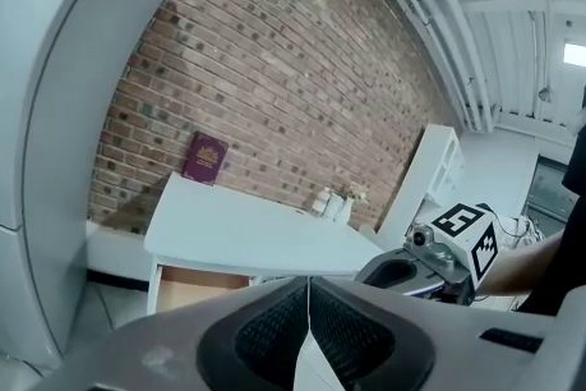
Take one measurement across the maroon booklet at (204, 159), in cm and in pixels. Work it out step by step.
True span ≈ 15.9 cm
Edge pixels: (187, 153), (220, 165)
Span in pixels = √((220 - 187)² + (165 - 153)²) = 35 px
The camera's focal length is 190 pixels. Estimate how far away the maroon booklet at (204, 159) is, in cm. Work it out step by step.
Distance from the camera = focal length × true span / span in pixels = 190 × 15.9 / 35 = 86.3 cm
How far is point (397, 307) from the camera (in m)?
0.061
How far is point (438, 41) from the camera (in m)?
1.287
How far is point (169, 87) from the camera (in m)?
0.684
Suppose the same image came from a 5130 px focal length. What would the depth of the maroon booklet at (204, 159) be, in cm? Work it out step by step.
Distance from the camera = focal length × true span / span in pixels = 5130 × 15.9 / 35 = 2330.5 cm
